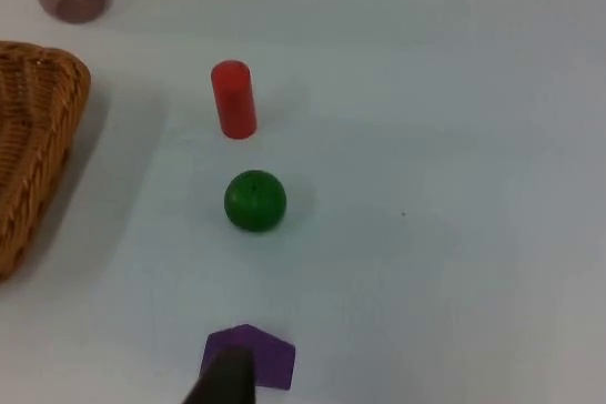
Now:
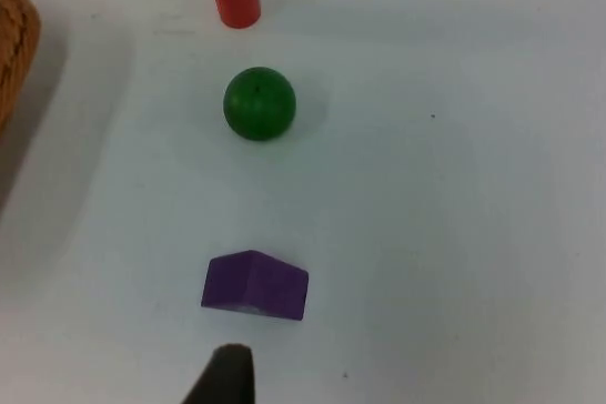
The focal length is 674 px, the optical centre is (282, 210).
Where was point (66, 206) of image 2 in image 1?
[83, 288]
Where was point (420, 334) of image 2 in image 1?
[393, 402]
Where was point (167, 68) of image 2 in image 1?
[175, 171]
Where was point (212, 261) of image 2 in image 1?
[210, 335]
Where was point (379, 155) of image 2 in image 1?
[357, 246]
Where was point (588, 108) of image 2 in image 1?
[535, 209]
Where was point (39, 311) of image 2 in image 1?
[55, 380]
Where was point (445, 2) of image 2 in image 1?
[412, 121]
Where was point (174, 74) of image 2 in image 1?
[182, 176]
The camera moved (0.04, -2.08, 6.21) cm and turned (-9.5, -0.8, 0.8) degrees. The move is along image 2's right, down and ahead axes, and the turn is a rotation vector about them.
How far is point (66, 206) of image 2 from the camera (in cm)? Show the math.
Same point in image 1: (83, 288)
Lens distortion: small
Without the rotation = (83, 288) rotated by (9.5, 0.8, -0.8) degrees = (95, 178)
Parallax in x = 95 − 66 = 29 px
Pixels from centre = 95 − 282 = -187 px
Depth = (focal length × move right − pixels from centre × move ahead) ÷ parallax = (674 × 0.04 − (-187) × 6.21) ÷ 29 = (26.96 − (-1161.27)) ÷ 29 = 1188.23 ÷ 29 = 41.0 cm
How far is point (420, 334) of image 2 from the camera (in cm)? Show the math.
Same point in image 1: (393, 402)
Lens distortion: small
Without the rotation = (393, 402) rotated by (9.5, 0.8, -0.8) degrees = (401, 284)
Parallax in y = 284 − 334 = -50 px
Pixels from centre = 284 − 210 = 74 px
Depth = (focal length × move down − pixels from centre × move ahead) ÷ parallax = (674 × (-2.08) − 74 × 6.21) ÷ (-50) = (-1401.92 − 459.54) ÷ (-50) = -1861.46 ÷ (-50) = 37.2 cm
